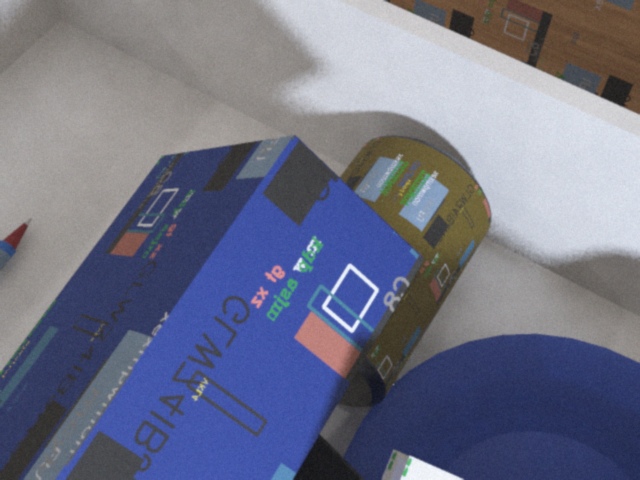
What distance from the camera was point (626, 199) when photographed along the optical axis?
377 mm

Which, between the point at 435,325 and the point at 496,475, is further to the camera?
the point at 435,325

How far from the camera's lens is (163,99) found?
1.654ft

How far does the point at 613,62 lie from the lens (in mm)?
737

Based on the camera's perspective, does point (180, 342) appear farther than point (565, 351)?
No

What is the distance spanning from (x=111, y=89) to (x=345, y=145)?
14.7 cm

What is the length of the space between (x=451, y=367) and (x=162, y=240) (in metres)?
0.166

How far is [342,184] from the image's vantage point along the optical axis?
0.908 ft

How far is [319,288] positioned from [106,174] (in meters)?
0.240

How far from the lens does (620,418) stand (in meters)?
0.395

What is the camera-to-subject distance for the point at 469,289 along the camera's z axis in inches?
17.40

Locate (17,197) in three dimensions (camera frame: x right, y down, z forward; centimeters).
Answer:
(-16.3, -2.3, 46.7)

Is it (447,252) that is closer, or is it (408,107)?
(447,252)

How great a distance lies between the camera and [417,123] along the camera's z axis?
0.418 m

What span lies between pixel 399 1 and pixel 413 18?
457 mm

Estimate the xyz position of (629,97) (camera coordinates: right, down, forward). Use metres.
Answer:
(0.271, -0.125, 0.757)

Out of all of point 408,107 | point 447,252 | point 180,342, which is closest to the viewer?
point 180,342

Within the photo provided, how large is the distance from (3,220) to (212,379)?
252mm

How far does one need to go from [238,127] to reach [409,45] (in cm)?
14.4

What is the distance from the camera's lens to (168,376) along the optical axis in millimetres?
247

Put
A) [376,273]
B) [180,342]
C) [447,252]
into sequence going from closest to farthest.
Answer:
[180,342]
[376,273]
[447,252]

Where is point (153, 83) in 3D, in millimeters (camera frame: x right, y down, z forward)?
(-98, -92, 510)

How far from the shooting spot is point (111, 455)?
9.38 inches
